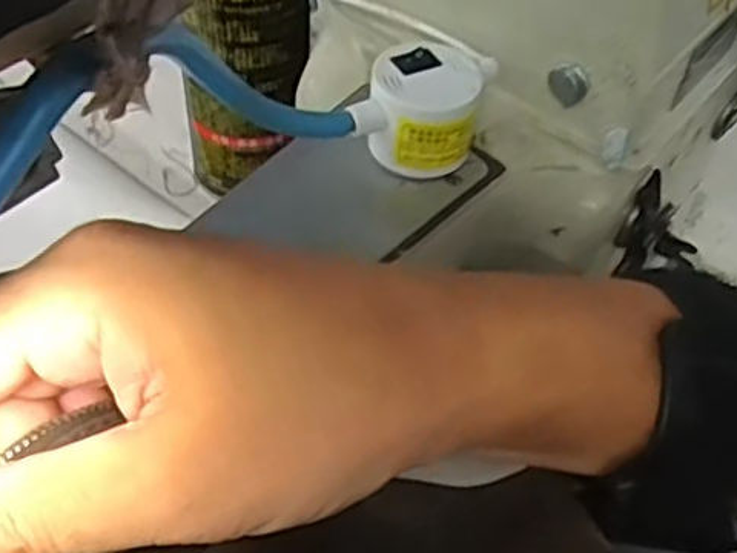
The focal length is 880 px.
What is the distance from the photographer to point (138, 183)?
0.498 meters

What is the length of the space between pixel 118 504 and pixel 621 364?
110 millimetres

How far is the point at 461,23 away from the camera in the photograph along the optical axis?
1.050ft

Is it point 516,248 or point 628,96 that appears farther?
point 516,248

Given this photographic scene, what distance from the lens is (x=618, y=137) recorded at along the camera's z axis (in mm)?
304

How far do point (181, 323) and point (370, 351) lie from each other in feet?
0.126

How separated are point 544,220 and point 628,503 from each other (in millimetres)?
131

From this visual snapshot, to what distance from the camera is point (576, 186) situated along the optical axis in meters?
0.314

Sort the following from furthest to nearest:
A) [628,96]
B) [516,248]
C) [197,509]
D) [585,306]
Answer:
[516,248] → [628,96] → [585,306] → [197,509]

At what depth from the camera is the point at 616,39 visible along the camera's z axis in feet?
0.931

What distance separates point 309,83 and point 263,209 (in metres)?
0.100

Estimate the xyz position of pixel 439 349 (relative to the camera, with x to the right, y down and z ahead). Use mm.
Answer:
(15, 16, 189)

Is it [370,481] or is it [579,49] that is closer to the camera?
[370,481]

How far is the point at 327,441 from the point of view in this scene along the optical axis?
0.594ft

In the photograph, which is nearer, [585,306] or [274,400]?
[274,400]

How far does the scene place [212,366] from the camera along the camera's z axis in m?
0.176

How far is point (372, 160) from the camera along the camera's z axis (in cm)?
30.1

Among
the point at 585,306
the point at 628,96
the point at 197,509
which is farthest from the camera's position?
the point at 628,96

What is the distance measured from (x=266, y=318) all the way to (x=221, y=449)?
0.089 ft

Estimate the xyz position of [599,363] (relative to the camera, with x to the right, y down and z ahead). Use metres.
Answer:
(0.051, 0.019, 0.194)

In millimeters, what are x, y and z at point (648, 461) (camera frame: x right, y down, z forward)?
(67, 44, 209)

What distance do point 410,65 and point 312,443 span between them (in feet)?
0.506

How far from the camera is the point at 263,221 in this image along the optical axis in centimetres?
28.7
